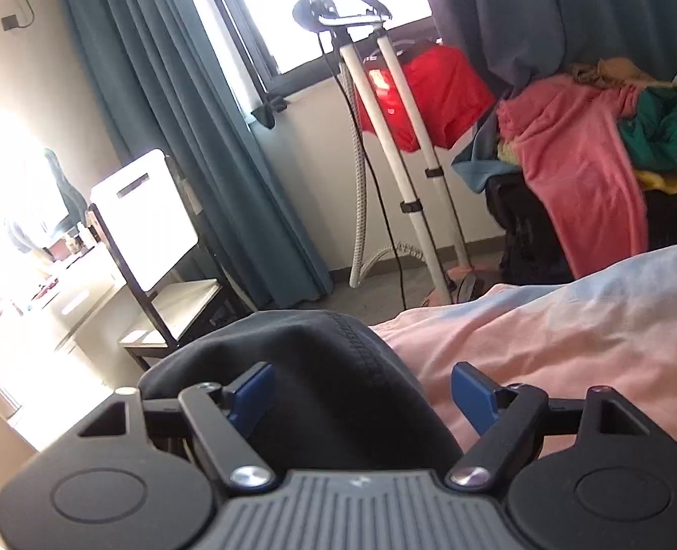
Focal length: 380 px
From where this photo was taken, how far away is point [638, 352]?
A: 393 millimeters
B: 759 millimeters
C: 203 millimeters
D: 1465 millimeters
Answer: C
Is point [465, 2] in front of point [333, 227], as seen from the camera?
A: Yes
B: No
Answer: A
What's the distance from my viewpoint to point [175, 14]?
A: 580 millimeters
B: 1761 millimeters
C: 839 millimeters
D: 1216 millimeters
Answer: D
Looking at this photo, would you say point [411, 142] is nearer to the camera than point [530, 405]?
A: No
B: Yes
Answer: A
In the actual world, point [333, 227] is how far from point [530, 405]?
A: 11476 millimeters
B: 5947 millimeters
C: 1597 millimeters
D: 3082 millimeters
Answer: C
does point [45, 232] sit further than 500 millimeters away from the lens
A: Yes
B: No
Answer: A
